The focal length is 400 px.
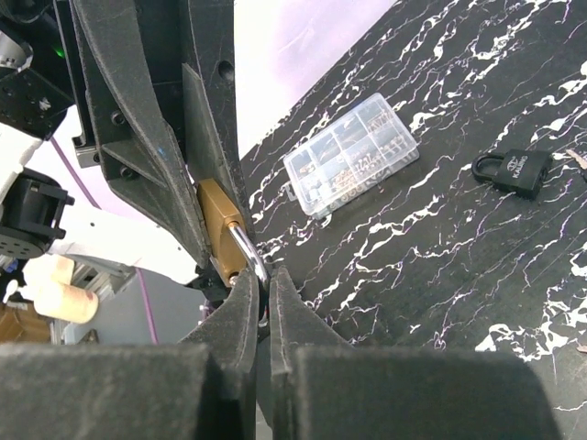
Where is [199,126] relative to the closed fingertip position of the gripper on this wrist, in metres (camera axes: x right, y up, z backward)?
(-0.027, 0.061, -0.031)

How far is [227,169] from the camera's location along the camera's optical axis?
6.74 inches

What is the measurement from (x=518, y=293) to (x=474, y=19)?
1.534 feet

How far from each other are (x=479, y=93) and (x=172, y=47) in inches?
22.22

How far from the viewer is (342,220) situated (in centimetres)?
65.2

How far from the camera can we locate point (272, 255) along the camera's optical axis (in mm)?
698

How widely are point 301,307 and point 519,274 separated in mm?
470

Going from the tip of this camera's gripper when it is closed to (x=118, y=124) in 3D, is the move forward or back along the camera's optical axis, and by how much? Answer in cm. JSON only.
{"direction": "forward", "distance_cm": 3.3}

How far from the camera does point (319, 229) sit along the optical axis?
669mm

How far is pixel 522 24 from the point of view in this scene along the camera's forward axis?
2.057 ft

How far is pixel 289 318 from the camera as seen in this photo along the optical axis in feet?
0.309

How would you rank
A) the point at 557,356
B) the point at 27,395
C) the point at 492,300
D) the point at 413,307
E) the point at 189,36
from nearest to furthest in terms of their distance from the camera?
the point at 27,395
the point at 189,36
the point at 557,356
the point at 492,300
the point at 413,307

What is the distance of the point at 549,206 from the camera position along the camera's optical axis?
501 millimetres

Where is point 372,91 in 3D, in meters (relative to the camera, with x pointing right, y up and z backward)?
(0.143, 0.234, -0.733)

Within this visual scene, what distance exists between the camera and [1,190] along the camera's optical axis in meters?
0.366

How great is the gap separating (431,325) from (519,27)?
1.562 ft

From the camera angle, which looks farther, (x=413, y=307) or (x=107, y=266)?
(x=107, y=266)

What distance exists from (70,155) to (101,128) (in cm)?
62.8

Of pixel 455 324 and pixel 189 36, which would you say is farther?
pixel 455 324

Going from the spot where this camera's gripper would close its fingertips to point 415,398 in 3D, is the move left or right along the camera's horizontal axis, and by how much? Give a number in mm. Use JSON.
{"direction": "right", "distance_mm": 26}

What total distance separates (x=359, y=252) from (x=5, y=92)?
0.481m

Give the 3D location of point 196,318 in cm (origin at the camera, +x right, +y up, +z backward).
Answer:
(-18.1, -18.4, -73.1)

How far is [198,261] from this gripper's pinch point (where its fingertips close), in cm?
3.3

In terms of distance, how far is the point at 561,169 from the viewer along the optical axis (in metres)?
0.511

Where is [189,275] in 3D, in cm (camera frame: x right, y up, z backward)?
(-15.2, -8.0, -56.9)

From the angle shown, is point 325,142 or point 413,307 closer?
point 413,307

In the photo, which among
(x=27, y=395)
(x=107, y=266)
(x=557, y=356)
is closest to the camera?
(x=27, y=395)
